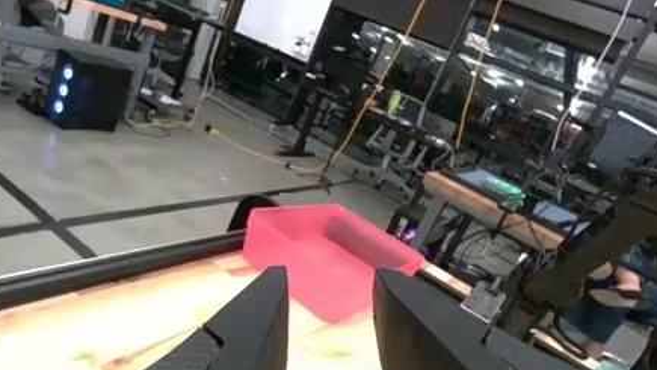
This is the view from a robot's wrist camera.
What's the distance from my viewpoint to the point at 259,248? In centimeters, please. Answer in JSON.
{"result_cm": 65.4}

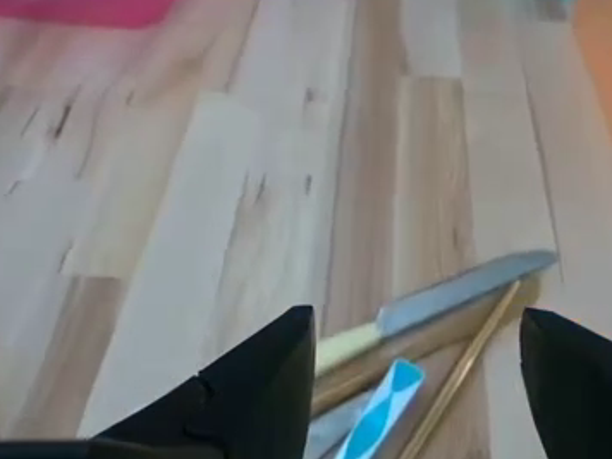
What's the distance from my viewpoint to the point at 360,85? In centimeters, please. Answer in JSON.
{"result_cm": 37.7}

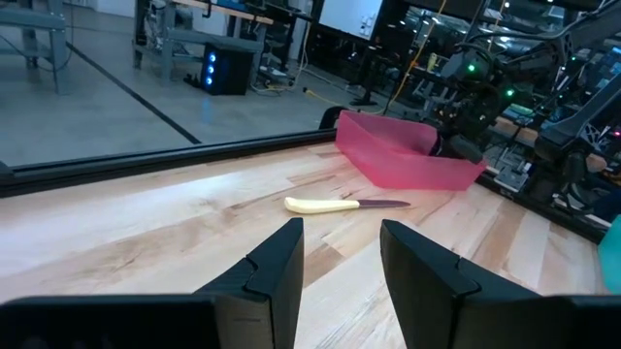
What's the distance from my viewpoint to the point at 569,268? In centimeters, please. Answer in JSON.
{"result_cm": 45.6}

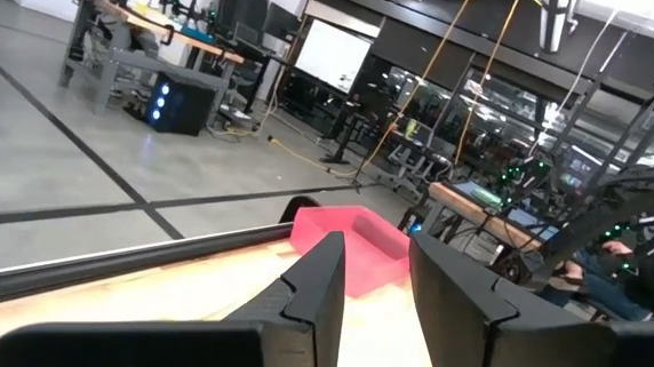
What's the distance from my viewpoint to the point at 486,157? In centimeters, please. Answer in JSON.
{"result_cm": 406.8}

